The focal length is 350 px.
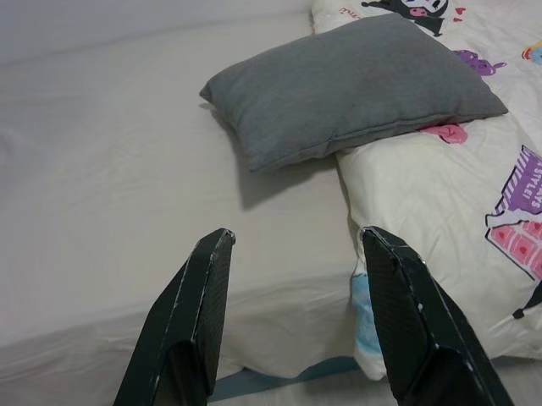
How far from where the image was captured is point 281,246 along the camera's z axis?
17.21 inches

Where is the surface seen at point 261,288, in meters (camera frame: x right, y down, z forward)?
(-0.015, 0.101, 0.411)

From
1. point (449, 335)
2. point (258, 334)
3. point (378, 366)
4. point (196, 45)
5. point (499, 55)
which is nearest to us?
point (449, 335)

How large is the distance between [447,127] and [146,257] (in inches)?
17.71

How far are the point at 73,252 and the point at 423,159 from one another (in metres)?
0.486

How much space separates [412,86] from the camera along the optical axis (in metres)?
0.463

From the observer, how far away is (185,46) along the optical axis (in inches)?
33.04

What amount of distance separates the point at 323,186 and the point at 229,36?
0.557 meters

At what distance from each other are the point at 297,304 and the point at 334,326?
2.58 inches

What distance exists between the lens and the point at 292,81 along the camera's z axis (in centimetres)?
45.5

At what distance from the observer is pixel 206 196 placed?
0.502 meters

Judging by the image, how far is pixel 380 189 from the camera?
1.383ft

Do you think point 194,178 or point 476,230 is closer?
point 476,230

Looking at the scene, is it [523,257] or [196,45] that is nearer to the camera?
[523,257]

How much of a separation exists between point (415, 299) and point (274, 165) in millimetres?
338

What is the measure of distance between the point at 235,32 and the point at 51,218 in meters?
0.614

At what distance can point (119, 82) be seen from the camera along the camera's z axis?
2.573 feet

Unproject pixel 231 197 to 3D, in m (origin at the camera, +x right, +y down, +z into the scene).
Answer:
(-0.059, -0.007, 0.494)

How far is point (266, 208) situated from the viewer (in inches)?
18.71

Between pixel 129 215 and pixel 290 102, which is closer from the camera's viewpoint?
pixel 290 102

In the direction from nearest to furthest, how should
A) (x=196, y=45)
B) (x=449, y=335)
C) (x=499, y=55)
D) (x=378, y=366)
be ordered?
(x=449, y=335) < (x=378, y=366) < (x=499, y=55) < (x=196, y=45)

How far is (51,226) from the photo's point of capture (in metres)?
0.517

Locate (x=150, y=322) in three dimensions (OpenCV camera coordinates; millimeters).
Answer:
(-26, 25, 72)
